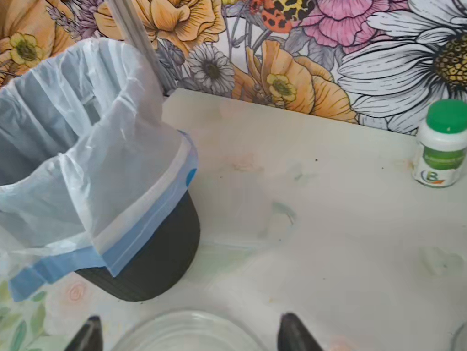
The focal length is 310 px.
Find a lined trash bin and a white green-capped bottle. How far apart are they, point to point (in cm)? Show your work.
Lined trash bin: pixel (66, 171), depth ≈ 24.0 cm
White green-capped bottle: pixel (443, 137), depth ≈ 34.6 cm
Difference across the image ≈ 38.4 cm
Depth difference = 34.6 − 24.0 = 10.6 cm
Straight-line distance = √(difference across the image² + depth difference²) = √(38.4² + 10.6²) = 39.8 cm
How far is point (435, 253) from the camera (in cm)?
35.5
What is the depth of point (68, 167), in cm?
24.1
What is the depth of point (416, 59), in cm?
39.6
